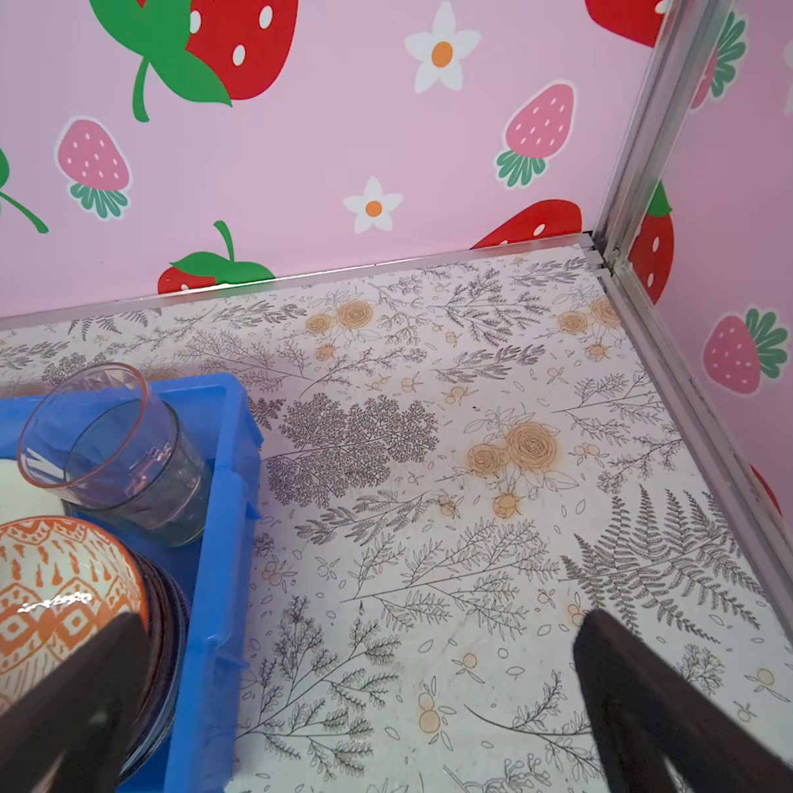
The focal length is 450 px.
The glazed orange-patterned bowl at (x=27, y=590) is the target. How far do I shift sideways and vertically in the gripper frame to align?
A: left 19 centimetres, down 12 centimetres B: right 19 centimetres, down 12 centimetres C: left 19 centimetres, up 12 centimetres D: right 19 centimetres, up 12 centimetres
A: left 19 centimetres, down 12 centimetres
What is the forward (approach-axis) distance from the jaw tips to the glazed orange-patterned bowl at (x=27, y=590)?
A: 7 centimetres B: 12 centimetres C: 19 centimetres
B: 12 centimetres
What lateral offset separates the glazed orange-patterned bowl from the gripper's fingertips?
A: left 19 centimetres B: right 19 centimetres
A: left 19 centimetres
